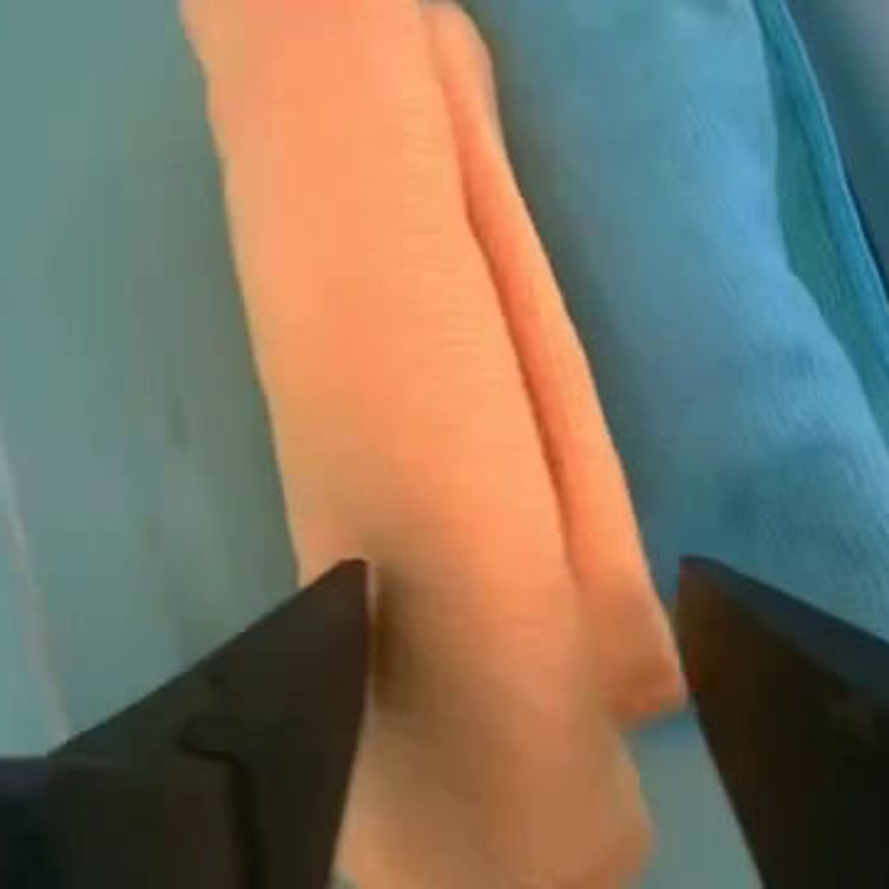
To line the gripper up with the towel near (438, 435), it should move 1.2 cm to the left and 1.9 cm up.
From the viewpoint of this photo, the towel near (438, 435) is 10.8 cm away.
